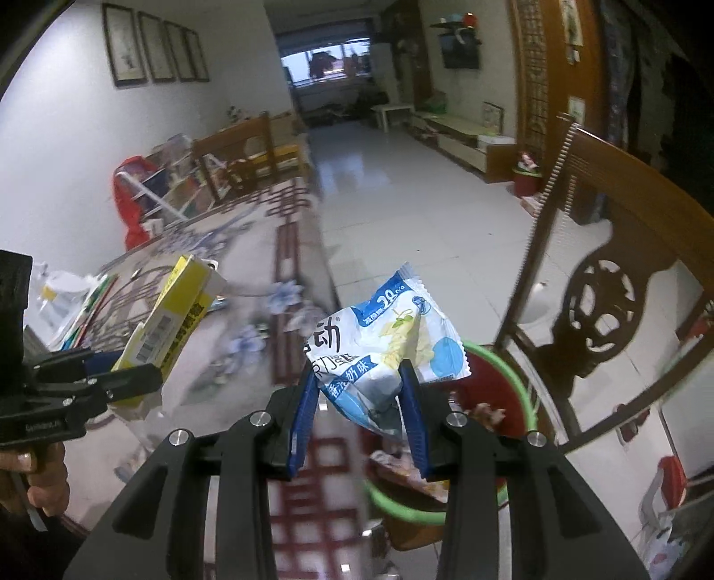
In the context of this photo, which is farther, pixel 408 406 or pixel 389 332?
pixel 389 332

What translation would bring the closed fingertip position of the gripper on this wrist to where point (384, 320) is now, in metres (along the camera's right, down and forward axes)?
(0.011, -0.028, -0.006)

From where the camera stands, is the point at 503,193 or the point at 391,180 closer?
the point at 503,193

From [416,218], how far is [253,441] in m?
1.917

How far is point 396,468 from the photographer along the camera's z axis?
0.385 meters

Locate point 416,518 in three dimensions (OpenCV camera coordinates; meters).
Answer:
(0.060, 0.220, 0.208)

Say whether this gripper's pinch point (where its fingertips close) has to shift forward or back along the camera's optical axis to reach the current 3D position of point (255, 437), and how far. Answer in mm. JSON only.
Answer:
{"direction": "back", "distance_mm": 61}

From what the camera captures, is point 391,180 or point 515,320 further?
point 391,180

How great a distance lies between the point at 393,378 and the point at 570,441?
54.3 centimetres

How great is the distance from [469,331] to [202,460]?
120.8 centimetres

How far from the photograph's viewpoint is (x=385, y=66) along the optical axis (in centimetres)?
336.4

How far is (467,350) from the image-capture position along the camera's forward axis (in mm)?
355

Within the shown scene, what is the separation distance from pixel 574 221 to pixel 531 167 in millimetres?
542

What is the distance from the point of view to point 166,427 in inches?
10.19

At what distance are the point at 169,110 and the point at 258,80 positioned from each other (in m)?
1.844

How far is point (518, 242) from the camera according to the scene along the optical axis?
148.3 cm

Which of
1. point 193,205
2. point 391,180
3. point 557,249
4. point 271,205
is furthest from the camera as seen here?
point 391,180

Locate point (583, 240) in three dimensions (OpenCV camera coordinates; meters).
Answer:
(1.575, -0.421, 1.395)

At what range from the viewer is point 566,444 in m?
0.376

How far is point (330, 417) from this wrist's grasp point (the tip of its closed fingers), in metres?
0.146

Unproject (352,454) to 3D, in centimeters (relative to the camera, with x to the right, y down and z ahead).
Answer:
(-0.5, 14.5, 23.0)

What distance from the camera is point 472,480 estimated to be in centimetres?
5.2

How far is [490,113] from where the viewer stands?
2.012 meters

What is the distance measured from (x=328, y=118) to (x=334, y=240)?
4075 mm

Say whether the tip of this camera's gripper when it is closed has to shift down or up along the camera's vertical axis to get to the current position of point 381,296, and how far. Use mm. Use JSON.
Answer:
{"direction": "up", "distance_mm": 39}

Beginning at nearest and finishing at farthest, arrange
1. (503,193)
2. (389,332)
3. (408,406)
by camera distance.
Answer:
(408,406) < (389,332) < (503,193)

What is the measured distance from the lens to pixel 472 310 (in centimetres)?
120.7
